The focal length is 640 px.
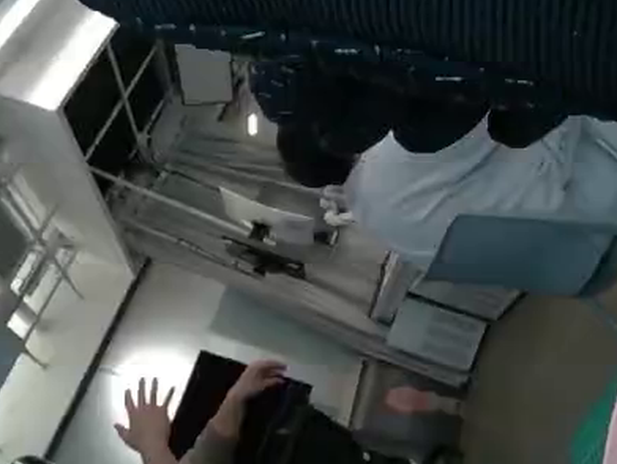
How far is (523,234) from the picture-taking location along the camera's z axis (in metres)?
1.251

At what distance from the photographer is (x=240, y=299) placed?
171.90 inches

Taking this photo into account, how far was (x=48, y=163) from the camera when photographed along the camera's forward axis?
11.283ft

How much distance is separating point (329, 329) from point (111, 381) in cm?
142.6

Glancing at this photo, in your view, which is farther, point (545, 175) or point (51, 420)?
point (51, 420)

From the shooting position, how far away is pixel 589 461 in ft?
1.682

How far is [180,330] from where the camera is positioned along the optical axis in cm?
428.9

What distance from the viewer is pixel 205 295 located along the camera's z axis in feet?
14.389

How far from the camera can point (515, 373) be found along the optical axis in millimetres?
3049

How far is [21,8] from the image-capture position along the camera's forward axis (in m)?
2.752

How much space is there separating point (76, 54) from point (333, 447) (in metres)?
2.159

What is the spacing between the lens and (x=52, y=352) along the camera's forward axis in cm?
421.4

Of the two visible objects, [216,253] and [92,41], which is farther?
[216,253]

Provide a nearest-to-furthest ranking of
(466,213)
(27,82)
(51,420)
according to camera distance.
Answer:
1. (466,213)
2. (27,82)
3. (51,420)

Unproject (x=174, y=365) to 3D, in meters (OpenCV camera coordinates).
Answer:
(-0.858, 0.858, 4.196)

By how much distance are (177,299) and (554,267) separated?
3.376m

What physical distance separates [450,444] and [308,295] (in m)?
1.253

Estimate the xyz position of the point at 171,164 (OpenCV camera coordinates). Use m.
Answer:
(-1.015, -0.503, 4.801)

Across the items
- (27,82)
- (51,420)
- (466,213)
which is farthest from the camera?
(51,420)

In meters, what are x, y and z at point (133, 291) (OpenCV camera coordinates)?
(-1.179, 0.398, 4.410)

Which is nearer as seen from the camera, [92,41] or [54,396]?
[92,41]

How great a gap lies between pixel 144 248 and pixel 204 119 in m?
1.191

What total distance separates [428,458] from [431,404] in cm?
32.5
